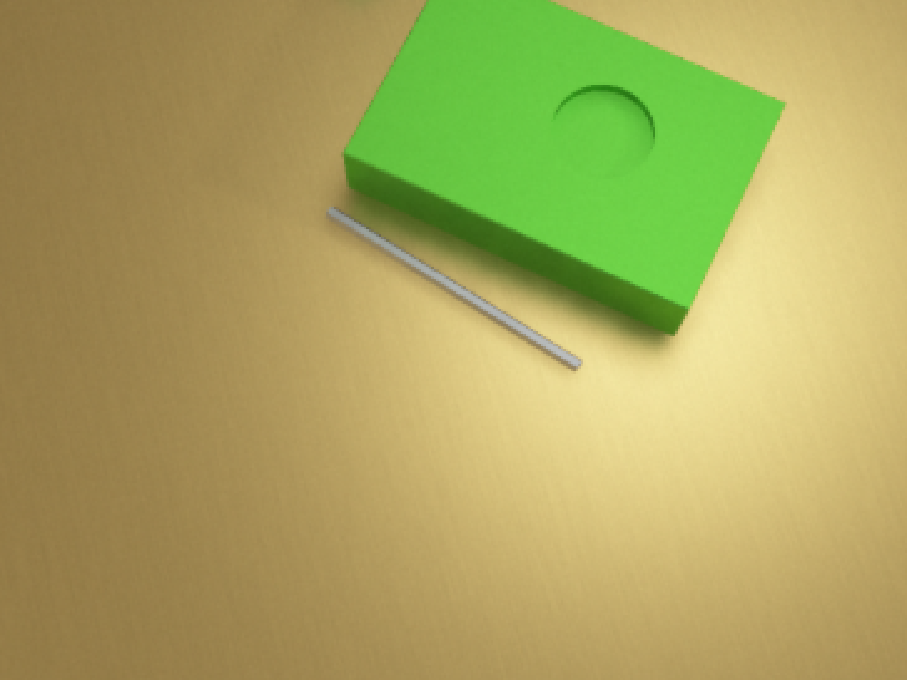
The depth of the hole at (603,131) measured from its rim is 4 mm.
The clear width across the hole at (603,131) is 29 mm.
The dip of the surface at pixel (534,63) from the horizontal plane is 0°.
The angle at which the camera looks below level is 73°.
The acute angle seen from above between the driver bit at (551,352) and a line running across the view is 33°.
